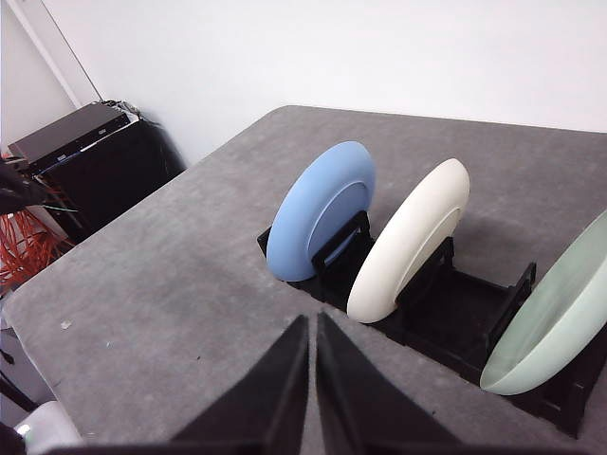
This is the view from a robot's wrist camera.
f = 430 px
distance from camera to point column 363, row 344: 50 centimeters
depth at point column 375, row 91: 91 centimeters
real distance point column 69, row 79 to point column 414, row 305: 213 centimeters
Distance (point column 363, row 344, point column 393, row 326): 5 centimeters
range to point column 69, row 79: 202 centimeters
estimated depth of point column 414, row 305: 48 centimeters
